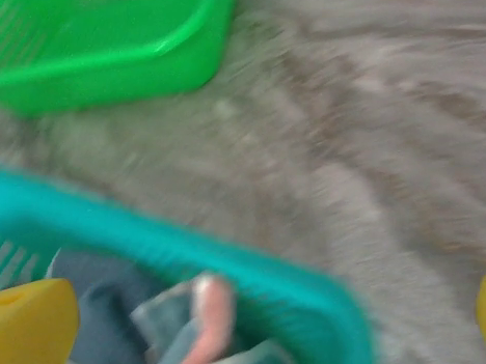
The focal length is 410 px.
### Gripper needs to go left or right to reach the teal basket at pixel (5, 222)?
left

### Would the teal basket at pixel (5, 222) remain out ahead of the end effector after it moves 300 millimeters forward?
No.

